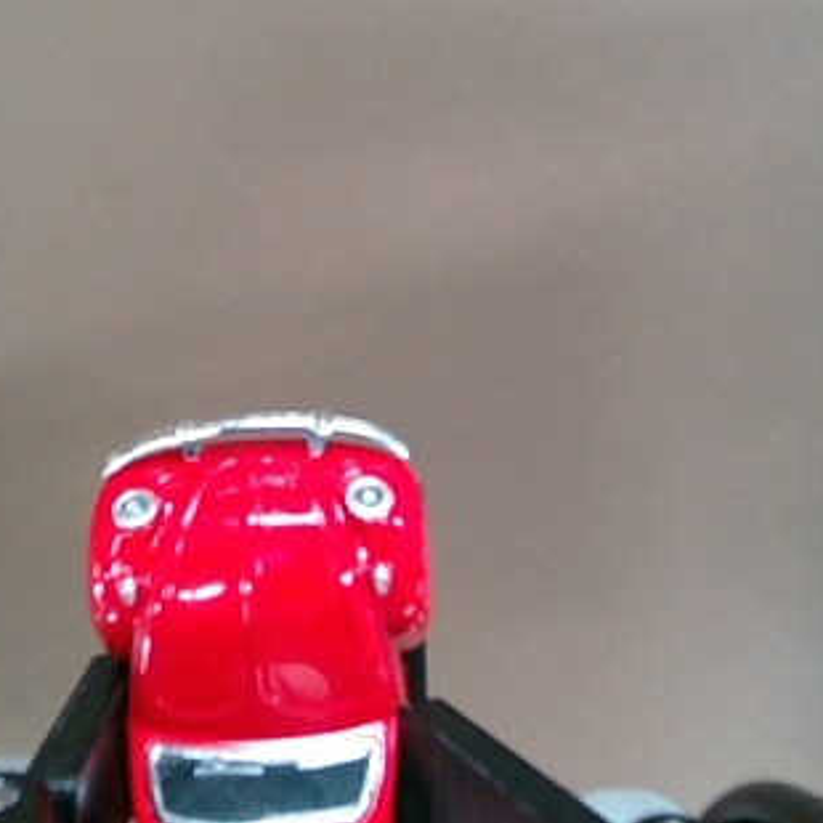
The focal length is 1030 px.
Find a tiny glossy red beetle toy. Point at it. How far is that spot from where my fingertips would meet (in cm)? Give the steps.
Where the fingertips would meet: pixel (284, 712), depth ≈ 16.4 cm
Tiny glossy red beetle toy: pixel (258, 540), depth ≈ 13.6 cm
Ahead = object depth - fingertip depth = 13.6 - 16.4 = -2.8 cm
Right of the fingertips ≈ -0.2 cm
Down from the fingertips ≈ -3.3 cm
Straight-line distance = √(ahead² + right² + down²) = √((-2.8)² + (-0.2)² + (-3.3)²) = 4.3 cm
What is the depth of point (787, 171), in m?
0.261
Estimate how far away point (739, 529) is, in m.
0.296
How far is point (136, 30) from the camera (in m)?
0.223
